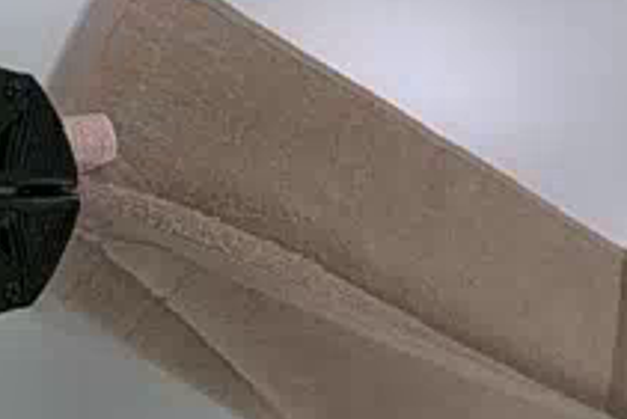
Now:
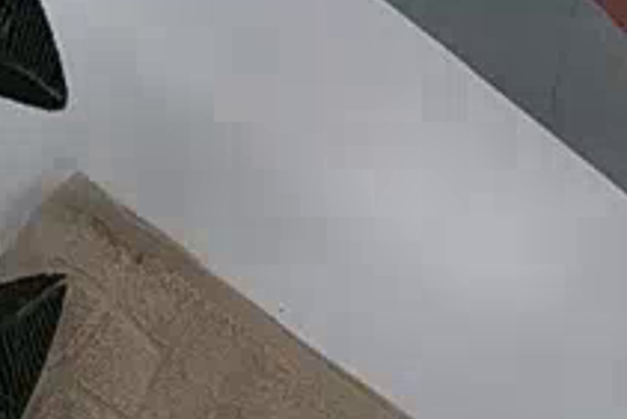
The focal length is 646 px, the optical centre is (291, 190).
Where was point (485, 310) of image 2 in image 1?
[448, 3]
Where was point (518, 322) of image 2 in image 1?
[474, 13]
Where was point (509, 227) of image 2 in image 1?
out of view
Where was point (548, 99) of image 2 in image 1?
out of view
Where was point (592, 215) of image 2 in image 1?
out of view
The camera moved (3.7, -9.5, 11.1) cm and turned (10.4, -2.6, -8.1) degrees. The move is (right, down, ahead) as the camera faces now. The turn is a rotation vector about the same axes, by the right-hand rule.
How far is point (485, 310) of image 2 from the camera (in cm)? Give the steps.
In image 1: (448, 3)
Lens distortion: small
With the camera's turn undone = (448, 3) rotated by (-10.4, 2.6, 8.1) degrees = (490, 148)
Shift in y = 148 - 310 = -162 px
Pixels from centre = 148 - 190 = -42 px
Depth = (focal length * move down - pixels from centre * move ahead) / shift = (646 * (-9.5) - (-42) * 11.1) / (-162) = (-6137 - (-466.2)) / (-162) = -5670.8 / (-162) = 35.0 cm
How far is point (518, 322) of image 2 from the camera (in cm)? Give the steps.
In image 1: (474, 13)
Lens distortion: small
With the camera's turn undone = (474, 13) rotated by (-10.4, 2.6, 8.1) degrees = (515, 161)
Shift in y = 161 - 322 = -161 px
Pixels from centre = 161 - 190 = -29 px
Depth = (focal length * move down - pixels from centre * move ahead) / shift = (646 * (-9.5) - (-29) * 11.1) / (-161) = (-6137 - (-321.9)) / (-161) = -5815.1 / (-161) = 36.1 cm
